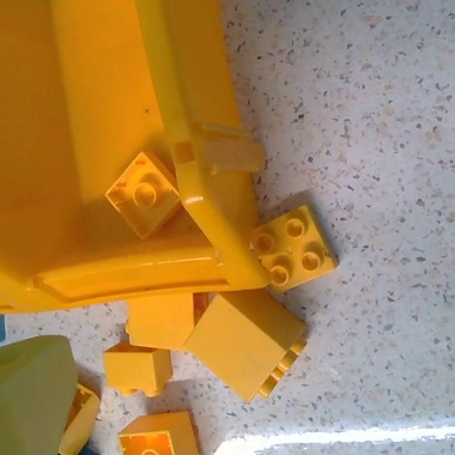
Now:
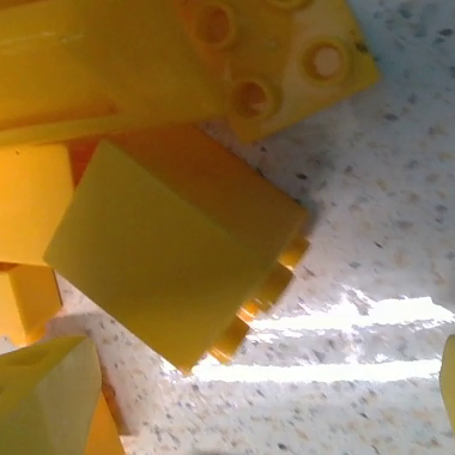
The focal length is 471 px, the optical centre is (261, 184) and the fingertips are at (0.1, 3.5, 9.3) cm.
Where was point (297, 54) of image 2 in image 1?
[300, 256]
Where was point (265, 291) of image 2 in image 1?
[284, 363]
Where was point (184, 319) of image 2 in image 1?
[248, 375]
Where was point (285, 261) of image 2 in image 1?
[295, 349]
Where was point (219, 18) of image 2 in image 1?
[267, 241]
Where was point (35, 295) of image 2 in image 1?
[161, 367]
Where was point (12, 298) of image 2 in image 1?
[152, 367]
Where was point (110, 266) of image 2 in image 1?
[216, 349]
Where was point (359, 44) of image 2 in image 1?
[326, 253]
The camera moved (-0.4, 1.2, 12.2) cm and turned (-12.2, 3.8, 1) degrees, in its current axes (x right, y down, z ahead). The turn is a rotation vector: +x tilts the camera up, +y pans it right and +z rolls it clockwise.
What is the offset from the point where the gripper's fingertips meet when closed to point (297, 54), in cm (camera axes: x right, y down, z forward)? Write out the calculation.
Same point in image 1: (300, 256)
Lens distortion: small
Corrected for the turn = (300, 256) rotated by (12.2, -3.8, -1) degrees = (269, 155)
Parallax in y = 155 − 54 = 101 px
Pixels from centre = 155 − 184 = -29 px
Depth = (focal length × move down − pixels from centre × move ahead) / parallax = (471 × 1.2 − (-29) × 12.2) / 101 = (565.2 − (-353.8)) / 101 = 919 / 101 = 9.1 cm
Right of the camera = (x − centre x) × depth / focal length = (297 − 261) × 9.1 / 471 = 0.7 cm
Down from the camera = (y − centre y) × depth / focal length = (54 − 184) × 9.1 / 471 = -2.5 cm
Offset = (right, down, depth) − fingertips = (0.7, -2.5, 9.1) − (0.1, 3.5, 9.3) = (0.6, -6.0, -0.2) cm
Would closing now pinch that exact spot? no
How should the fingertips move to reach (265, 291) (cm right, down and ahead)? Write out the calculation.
Same point in image 1: (284, 363)
Lens distortion: small, but there's too little parallax to triangulate reliably
Depth ≈ 8.6 cm
Right of the camera = (x − centre x) × depth / focal length = (265 − 261) × 8.6 / 471 = 0.1 cm
Down from the camera = (y − centre y) × depth / focal length = (291 − 184) × 8.6 / 471 = 2.0 cm
Offset = (right, down, depth) − fingertips = (0.1, 2.0, 8.6) − (0.1, 3.5, 9.3) = (0.0, -1.5, -0.7) cm
Would closing now pinch that exact spot? maybe
